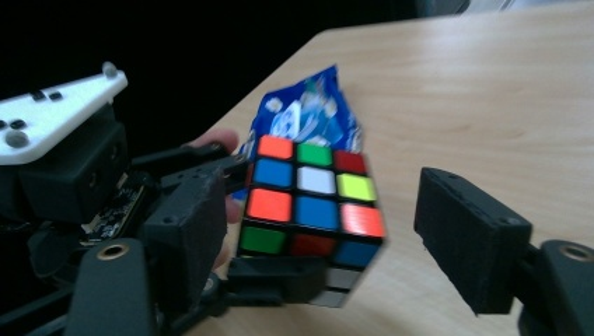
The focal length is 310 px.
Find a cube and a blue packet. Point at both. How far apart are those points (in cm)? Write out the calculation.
Cube: pixel (308, 203), depth ≈ 12.5 cm
Blue packet: pixel (308, 115), depth ≈ 34.7 cm
Gap in the image plane ≈ 7.6 cm
Depth gap = 34.7 - 12.5 = 22.2 cm
Total distance = sqrt(gap in the image plane^2 + depth gap^2) = sqrt(7.6^2 + 22.2^2) = 23.5 cm
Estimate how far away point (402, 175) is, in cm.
28.0
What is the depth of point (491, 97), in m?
0.31
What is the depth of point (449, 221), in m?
0.09
